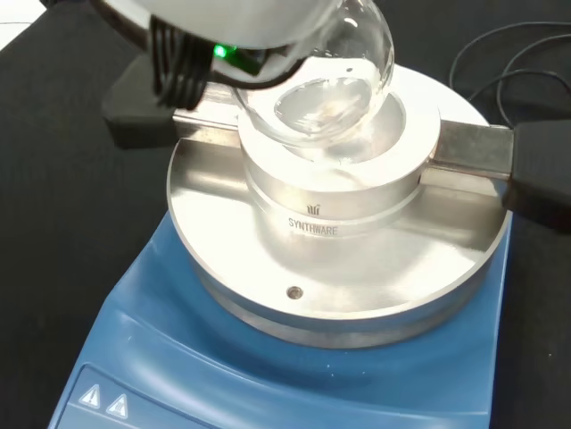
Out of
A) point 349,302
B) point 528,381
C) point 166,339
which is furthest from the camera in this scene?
point 528,381

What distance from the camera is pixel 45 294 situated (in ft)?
0.983

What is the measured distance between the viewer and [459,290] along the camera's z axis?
20.0cm

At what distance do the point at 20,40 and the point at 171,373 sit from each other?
0.347m

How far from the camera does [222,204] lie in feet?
0.725

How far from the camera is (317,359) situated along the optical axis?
21.4 centimetres

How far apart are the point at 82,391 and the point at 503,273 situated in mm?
179

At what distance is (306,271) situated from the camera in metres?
0.200

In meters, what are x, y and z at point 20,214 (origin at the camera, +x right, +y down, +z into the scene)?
(-0.162, 0.000, 0.333)

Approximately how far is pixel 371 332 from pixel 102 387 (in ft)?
0.351

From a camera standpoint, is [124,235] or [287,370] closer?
[287,370]

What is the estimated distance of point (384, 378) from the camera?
0.208 metres

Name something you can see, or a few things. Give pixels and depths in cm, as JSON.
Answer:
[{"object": "block", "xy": [339, 214], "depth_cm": 19.9}, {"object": "bulb", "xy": [335, 89], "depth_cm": 17.8}]

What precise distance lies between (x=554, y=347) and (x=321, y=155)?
0.550 ft

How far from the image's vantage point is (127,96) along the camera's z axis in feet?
0.739

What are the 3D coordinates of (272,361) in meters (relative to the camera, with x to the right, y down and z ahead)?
(-0.006, 0.057, 0.213)

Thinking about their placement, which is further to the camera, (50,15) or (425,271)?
(50,15)

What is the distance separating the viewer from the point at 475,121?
23.7cm
